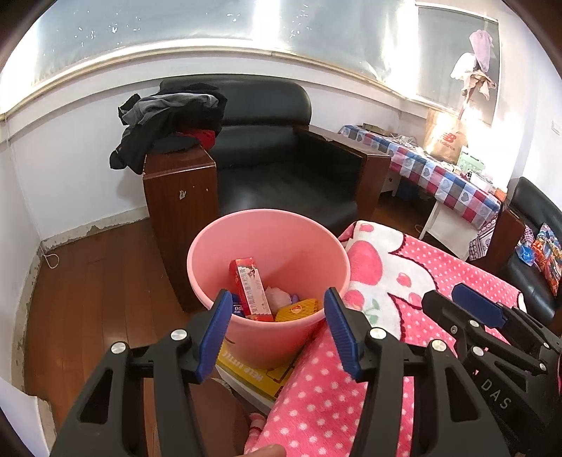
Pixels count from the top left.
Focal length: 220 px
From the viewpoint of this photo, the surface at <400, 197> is 1807 millimeters away.
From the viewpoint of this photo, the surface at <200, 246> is 301 millimeters away.
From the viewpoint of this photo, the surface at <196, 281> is 240 millimeters away.
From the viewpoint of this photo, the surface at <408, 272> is 331 millimeters away.
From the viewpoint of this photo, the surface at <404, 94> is 1539 millimeters away.
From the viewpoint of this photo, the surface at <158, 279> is 841 millimeters away.
